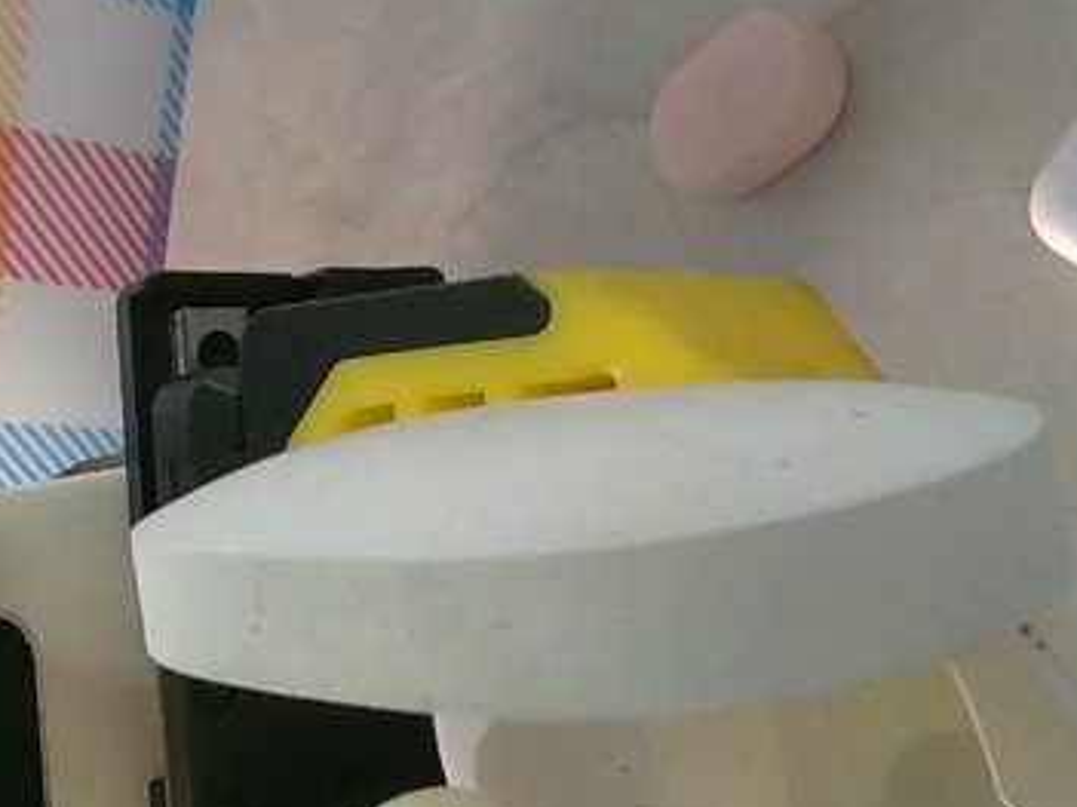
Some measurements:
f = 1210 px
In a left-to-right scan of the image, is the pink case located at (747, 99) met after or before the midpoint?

After

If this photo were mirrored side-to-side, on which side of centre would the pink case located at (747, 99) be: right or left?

Left

